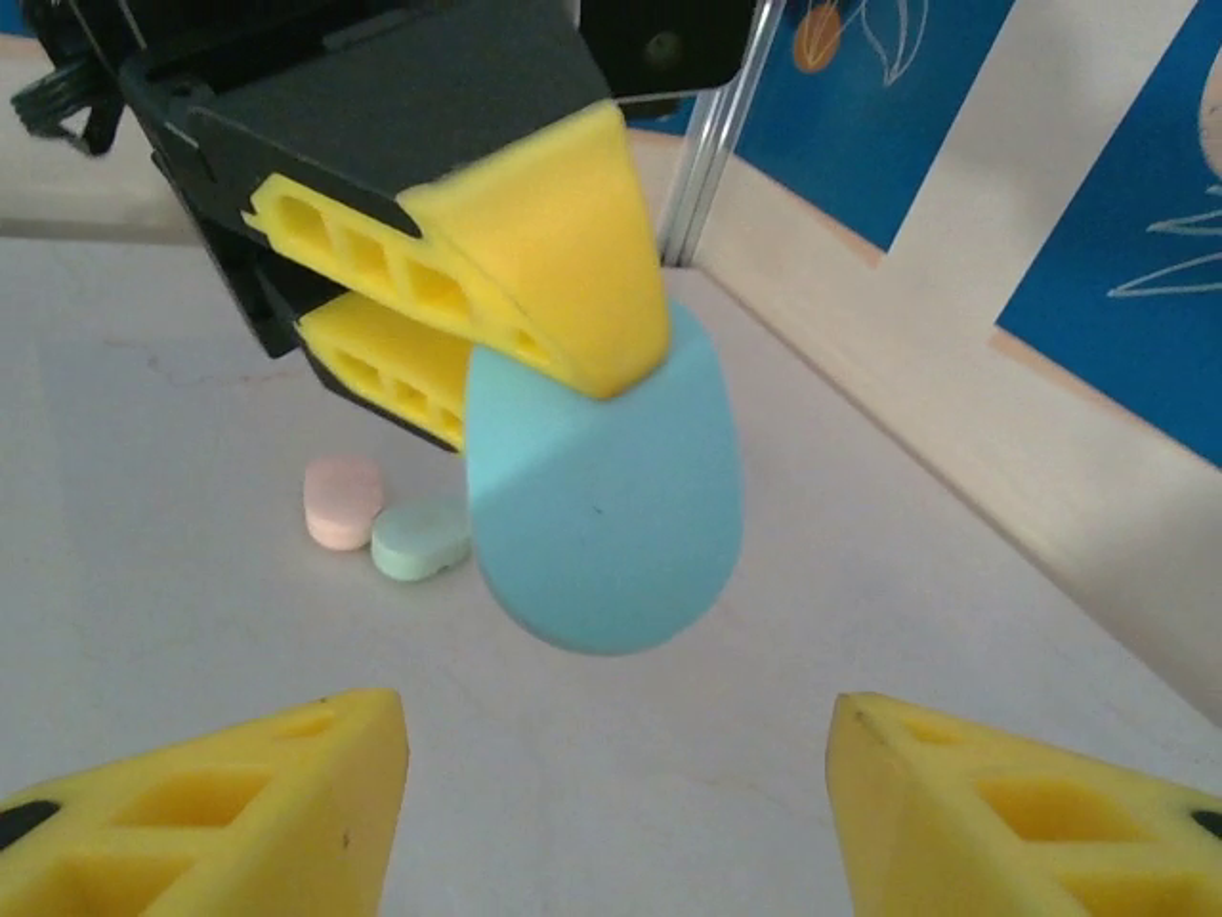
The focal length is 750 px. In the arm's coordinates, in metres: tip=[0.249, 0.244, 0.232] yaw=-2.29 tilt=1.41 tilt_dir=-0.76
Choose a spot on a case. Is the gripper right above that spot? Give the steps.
Case: at (602, 478)
Spot straight below the gripper: below the image
Error right in the image ≈ -0.007 m
Error up in the image ≈ 0.028 m
Image right, in the arm's axes = (cos(yaw), sin(yaw)) = (cos(-2.29), sin(-2.29)) = (-0.659, -0.752)
Image up, in the arm's axes = (-sin(yaw), cos(yaw)) = (0.752, -0.659)
Move = error right * image right + error up * image up = -0.007 * (-0.659, -0.752) + 0.028 * (0.752, -0.659) = (0.026, -0.013) m
New position = tip + move = (0.249, 0.244) + (0.026, -0.013) = (0.275, 0.231) m
Length of the move = sqrt(0.026^2 + (-0.013)^2) = 0.029 m
Lined up (within 0.02 m)? 0.029 >= 0.02, so no
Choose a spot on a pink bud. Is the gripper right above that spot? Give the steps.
Pink bud: at (342, 501)
Spot straight below the gripper: below the image
Error right in the image ≈ -0.094 m
Error up in the image ≈ 0.250 m
Image right, in the arm's axes = (cos(yaw), sin(yaw)) = (cos(-2.29), sin(-2.29)) = (-0.659, -0.752)
Image up, in the arm's axes = (-sin(yaw), cos(yaw)) = (0.752, -0.659)
Move = error right * image right + error up * image up = -0.094 * (-0.659, -0.752) + 0.250 * (0.752, -0.659) = (0.250, -0.094) m
New position = tip + move = (0.249, 0.244) + (0.250, -0.094) = (0.499, 0.150) m
Length of the move = sqrt(0.250^2 + (-0.094)^2) = 0.267 m
Lined up (within 0.02 m)? 0.267 >= 0.02, so no
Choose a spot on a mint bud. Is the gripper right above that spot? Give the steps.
Mint bud: at (422, 539)
Spot straight below the gripper: below the image
Error right in the image ≈ -0.048 m
Error up in the image ≈ 0.235 m
Image right, in the arm's axes = (cos(yaw), sin(yaw)) = (cos(-2.29), sin(-2.29)) = (-0.659, -0.752)
Image up, in the arm's axes = (-sin(yaw), cos(yaw)) = (0.752, -0.659)
Move = error right * image right + error up * image up = -0.048 * (-0.659, -0.752) + 0.235 * (0.752, -0.659) = (0.208, -0.119) m
New position = tip + move = (0.249, 0.244) + (0.208, -0.119) = (0.457, 0.125) m
Length of the move = sqrt(0.208^2 + (-0.119)^2) = 0.240 m
Lined up (within 0.02 m)? 0.240 >= 0.02, so no
